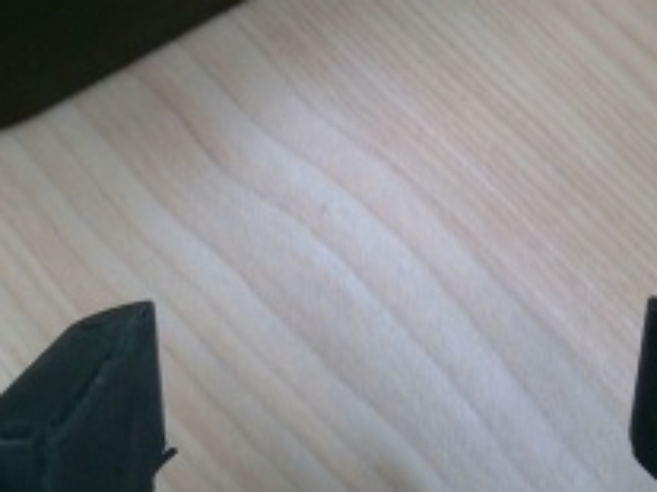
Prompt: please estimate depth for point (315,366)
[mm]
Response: 140 millimetres

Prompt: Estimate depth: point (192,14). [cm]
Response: 16.3 centimetres

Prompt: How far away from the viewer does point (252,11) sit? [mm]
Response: 175 millimetres

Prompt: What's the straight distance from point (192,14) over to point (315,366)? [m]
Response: 0.086 metres

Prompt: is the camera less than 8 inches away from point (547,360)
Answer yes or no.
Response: yes

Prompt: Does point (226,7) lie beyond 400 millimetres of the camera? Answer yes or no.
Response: no

